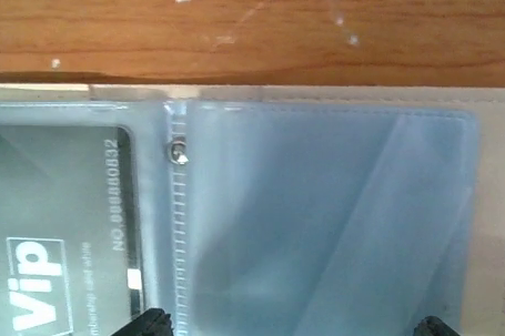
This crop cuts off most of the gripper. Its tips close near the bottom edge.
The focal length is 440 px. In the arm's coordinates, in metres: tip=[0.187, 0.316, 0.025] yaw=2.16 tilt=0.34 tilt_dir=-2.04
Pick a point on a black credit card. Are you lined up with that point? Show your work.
Black credit card: at (38, 197)
Spot straight below the gripper: (301, 318)
Offset right in the picture ≈ -0.063 m
Offset up in the picture ≈ 0.029 m
Picture right, in the arm's axes = (cos(yaw), sin(yaw)) = (cos(2.16), sin(2.16)) = (-0.556, 0.831)
Picture up, in the arm's axes = (-sin(yaw), cos(yaw)) = (-0.831, -0.556)
Move = offset right · picture right + offset up · picture up = -0.063 · (-0.556, 0.831) + 0.029 · (-0.831, -0.556) = (0.011, -0.068) m
New position = tip + move = (0.187, 0.316) + (0.011, -0.068) = (0.198, 0.248) m
Length of the move = √(0.011² + (-0.068)²) = 0.069 m
Lined up (within 0.02 m)? 0.069 ≥ 0.02, so no
